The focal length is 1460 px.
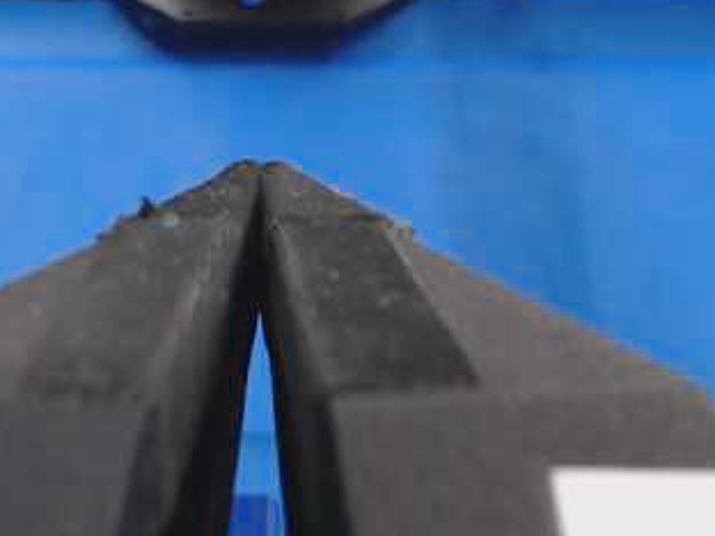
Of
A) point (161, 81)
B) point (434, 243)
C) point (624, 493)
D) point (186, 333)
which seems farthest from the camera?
point (161, 81)

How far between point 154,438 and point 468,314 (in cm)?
2.7

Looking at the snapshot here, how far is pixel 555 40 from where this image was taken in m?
0.754

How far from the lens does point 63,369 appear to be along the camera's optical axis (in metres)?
0.098

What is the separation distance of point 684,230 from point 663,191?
0.092 feet

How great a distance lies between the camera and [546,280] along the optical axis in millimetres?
609

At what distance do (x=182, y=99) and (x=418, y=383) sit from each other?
2.018 feet

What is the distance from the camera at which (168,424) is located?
4.06 inches

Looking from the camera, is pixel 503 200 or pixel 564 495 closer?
pixel 564 495

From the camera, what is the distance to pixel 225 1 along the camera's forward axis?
736 millimetres

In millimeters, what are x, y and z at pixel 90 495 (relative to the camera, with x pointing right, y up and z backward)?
(-16, -14, -89)

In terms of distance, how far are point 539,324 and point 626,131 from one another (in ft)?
1.983

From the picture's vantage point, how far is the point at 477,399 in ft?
0.310

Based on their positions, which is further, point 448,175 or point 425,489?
point 448,175

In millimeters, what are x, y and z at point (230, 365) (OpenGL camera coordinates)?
(-13, -10, -146)

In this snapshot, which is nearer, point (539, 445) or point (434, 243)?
point (539, 445)

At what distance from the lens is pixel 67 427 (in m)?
0.091

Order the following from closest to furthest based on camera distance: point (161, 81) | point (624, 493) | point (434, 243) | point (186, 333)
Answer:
point (624, 493) < point (186, 333) < point (434, 243) < point (161, 81)

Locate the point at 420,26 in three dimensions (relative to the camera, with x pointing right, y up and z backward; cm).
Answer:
(3.3, 12.5, -75.2)

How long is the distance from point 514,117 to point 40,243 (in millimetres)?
237

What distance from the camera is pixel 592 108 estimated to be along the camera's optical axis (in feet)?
2.334

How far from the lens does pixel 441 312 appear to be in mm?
111

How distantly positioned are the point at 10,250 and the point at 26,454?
1.742 ft
